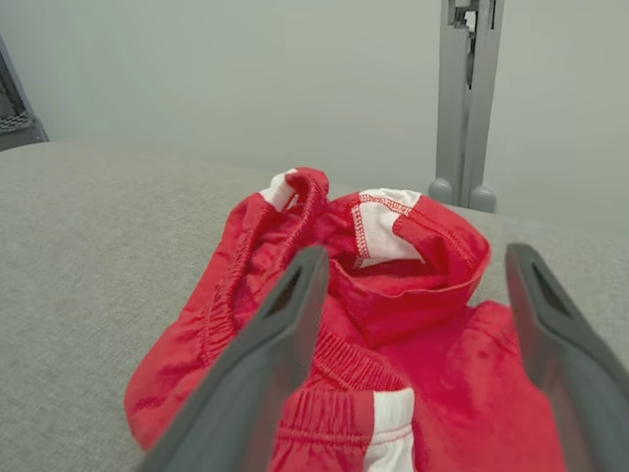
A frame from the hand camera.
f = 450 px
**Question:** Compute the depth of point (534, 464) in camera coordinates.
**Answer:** That's 6.5 inches.

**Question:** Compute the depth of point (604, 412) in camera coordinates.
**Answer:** That's 2.4 inches.

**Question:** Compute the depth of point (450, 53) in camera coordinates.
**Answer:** That's 22.9 inches.

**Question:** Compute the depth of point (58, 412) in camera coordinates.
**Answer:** That's 10.1 inches.

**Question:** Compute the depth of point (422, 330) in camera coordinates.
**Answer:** That's 9.0 inches.

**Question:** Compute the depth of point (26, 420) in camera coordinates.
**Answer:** That's 10.0 inches.

